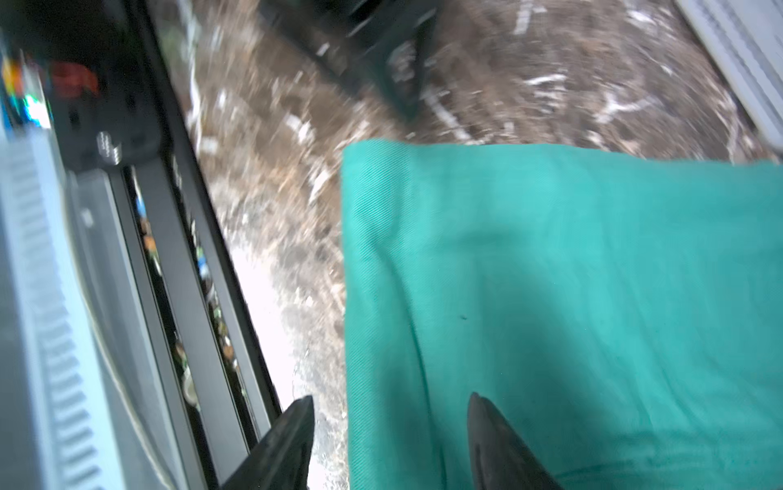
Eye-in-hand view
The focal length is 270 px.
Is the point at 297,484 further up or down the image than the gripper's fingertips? down
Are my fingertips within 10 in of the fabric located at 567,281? yep
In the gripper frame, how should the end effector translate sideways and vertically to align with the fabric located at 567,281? right by 5.2 in and down by 0.9 in
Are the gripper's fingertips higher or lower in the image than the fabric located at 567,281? lower
